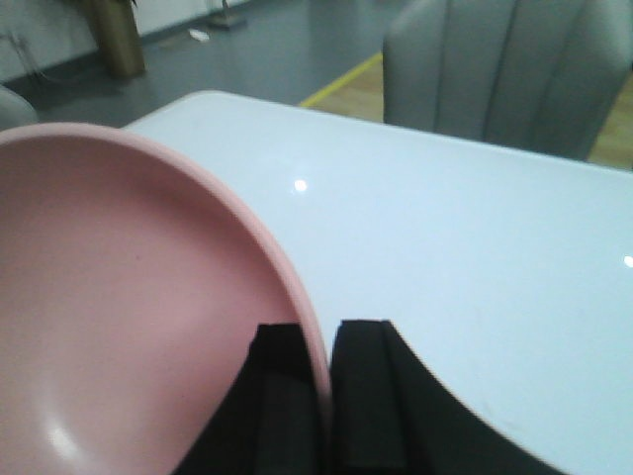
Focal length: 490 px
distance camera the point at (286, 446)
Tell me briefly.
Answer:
Along the camera's viewing axis, the point at (286, 446) is 0.075 meters out.
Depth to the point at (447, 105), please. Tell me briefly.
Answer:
The distance between the lens and the point at (447, 105) is 1.070 meters.
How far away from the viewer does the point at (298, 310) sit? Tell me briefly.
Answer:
From where the picture was taken, the point at (298, 310) is about 0.099 meters away.
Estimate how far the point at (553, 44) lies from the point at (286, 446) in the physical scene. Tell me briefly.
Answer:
Measured point to point, the point at (286, 446) and the point at (553, 44) are 1.017 meters apart.
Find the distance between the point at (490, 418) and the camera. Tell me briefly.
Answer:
Seen from the camera, the point at (490, 418) lies at a depth of 0.357 meters.
